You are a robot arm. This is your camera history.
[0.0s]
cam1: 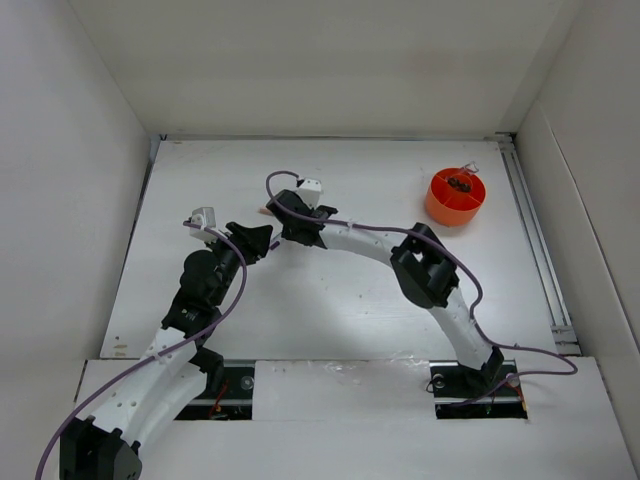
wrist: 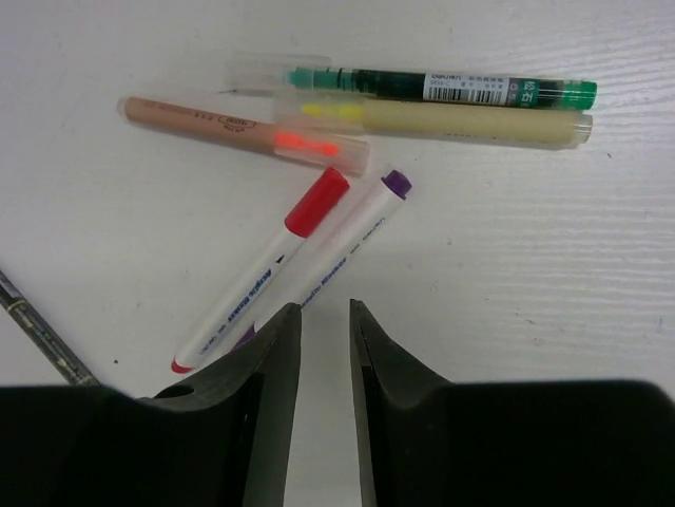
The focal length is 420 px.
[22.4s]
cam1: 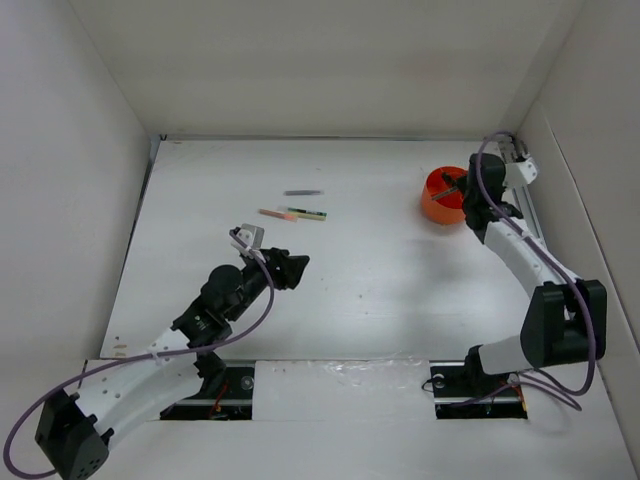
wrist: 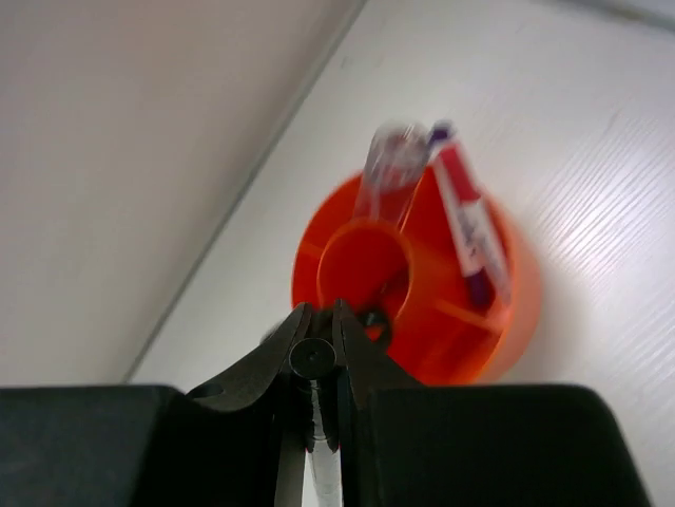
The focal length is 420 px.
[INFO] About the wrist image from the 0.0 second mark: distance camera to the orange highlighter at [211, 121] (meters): 0.18
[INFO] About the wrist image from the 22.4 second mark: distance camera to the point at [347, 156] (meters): 0.40
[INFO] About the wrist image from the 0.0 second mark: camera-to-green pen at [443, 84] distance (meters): 0.15
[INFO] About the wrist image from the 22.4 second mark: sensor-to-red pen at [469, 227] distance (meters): 0.22
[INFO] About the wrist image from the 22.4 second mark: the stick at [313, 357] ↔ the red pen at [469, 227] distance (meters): 0.15
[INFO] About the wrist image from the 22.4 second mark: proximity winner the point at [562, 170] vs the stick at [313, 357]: stick at [313, 357]
